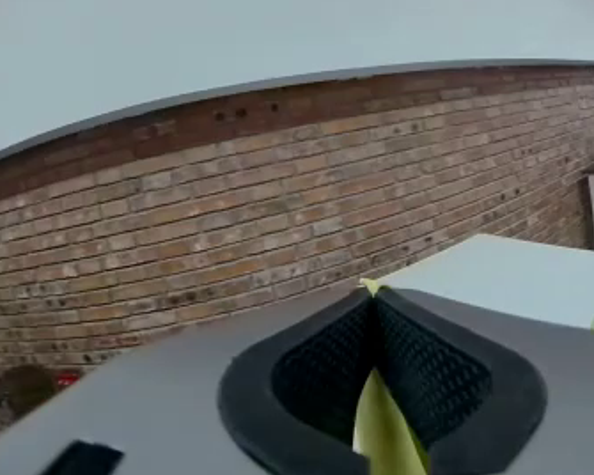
Could you estimate how far point (x=509, y=75) is from the camera? [centimetres] Format: JSON
Answer: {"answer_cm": 88.8}
How far apart are point (x=429, y=275) and point (x=399, y=351) in real space, point to point? [centimetres] Format: JSON
Answer: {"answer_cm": 70.9}
Distance, point (x=424, y=146) to point (x=403, y=36)? [centimetres] Format: JSON
Answer: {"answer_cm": 45.0}
Could you estimate how far point (x=493, y=222) is from the camera? [centimetres] Format: JSON
Answer: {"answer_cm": 102.6}
What is the distance between the camera and point (x=399, y=351)? [centimetres] Format: JSON
Answer: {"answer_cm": 9.5}
